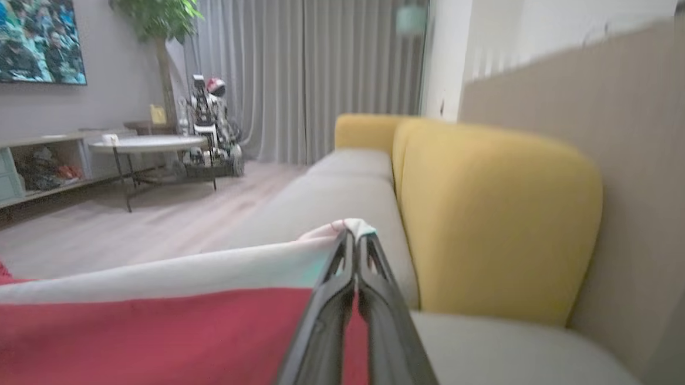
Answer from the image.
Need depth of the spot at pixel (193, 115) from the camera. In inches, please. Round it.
111 in
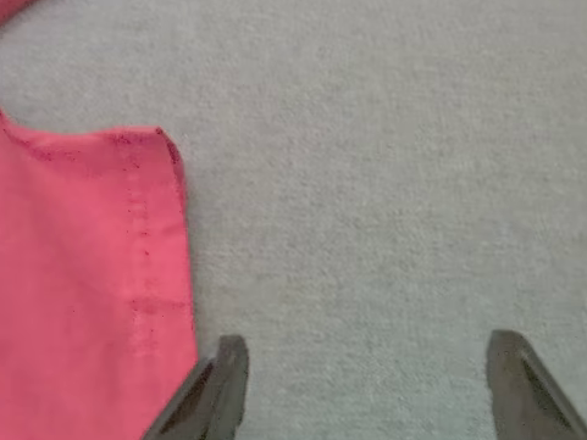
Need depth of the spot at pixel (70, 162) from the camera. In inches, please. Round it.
9 in
